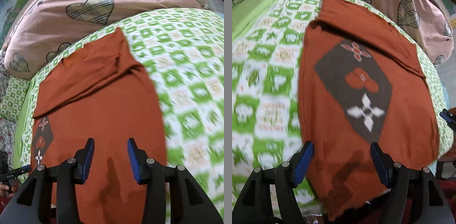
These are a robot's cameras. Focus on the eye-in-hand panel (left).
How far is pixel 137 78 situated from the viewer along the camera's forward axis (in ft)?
0.694

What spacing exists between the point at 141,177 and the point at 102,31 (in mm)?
494

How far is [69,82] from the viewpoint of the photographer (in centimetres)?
32.6

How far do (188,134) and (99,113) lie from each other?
7.07 inches

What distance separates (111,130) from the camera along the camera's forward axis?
19.7 cm

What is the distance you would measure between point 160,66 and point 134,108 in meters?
0.110

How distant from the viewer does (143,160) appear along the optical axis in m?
0.077

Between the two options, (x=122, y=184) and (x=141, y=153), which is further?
(x=122, y=184)

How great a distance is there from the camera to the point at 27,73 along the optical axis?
55.8 centimetres

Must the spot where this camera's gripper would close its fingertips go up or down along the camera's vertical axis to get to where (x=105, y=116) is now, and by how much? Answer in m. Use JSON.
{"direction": "up", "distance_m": 0.029}

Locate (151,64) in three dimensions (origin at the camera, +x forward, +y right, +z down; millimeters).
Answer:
(207, 88, -106)

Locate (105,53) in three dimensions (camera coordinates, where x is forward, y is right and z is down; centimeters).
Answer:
(29.0, -1.8, -18.0)

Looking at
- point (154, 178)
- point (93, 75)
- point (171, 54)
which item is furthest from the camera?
point (93, 75)

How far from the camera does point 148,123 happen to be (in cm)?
16.5

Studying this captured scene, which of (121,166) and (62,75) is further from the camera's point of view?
(62,75)

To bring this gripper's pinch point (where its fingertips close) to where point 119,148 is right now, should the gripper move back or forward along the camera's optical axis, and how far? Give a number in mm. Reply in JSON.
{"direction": "forward", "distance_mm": 45}

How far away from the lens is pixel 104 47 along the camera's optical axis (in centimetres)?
30.4

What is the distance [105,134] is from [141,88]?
0.114 meters

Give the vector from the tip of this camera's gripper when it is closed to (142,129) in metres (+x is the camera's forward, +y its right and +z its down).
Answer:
(0.037, 0.051, -0.010)

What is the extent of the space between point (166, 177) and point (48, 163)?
12.34 inches

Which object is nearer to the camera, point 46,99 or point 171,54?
point 171,54

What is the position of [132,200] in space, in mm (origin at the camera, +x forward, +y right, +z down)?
(119, 31, 136)

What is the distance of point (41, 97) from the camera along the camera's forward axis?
15.93 inches

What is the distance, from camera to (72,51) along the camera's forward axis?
1.358 ft

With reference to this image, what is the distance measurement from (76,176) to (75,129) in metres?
0.200

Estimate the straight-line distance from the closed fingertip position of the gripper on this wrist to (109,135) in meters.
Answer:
0.067

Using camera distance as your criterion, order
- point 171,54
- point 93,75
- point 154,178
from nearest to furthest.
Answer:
1. point 154,178
2. point 171,54
3. point 93,75
